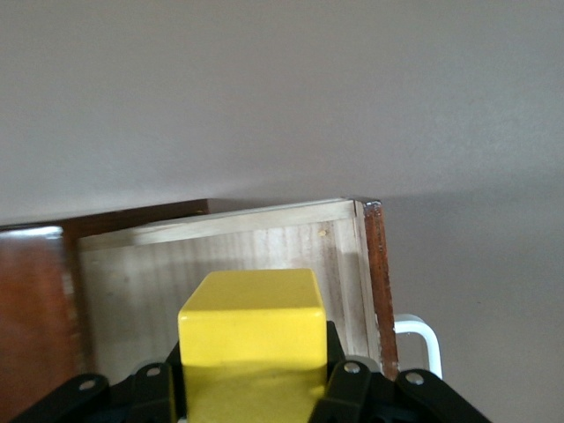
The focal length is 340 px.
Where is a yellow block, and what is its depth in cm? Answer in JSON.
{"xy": [253, 352], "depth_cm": 11.2}
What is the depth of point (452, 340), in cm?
34.6
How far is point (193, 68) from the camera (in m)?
0.350
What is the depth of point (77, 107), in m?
0.370
